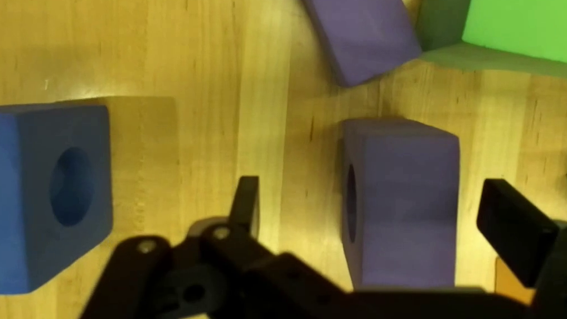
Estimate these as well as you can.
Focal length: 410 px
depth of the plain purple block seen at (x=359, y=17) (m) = 0.187
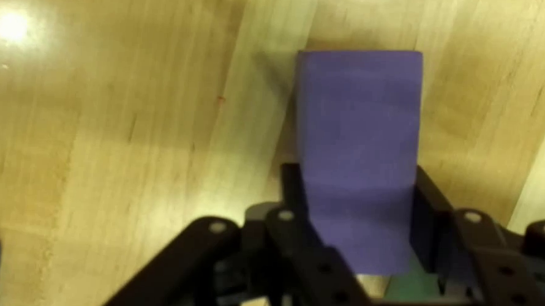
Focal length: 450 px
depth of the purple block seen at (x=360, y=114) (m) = 0.147
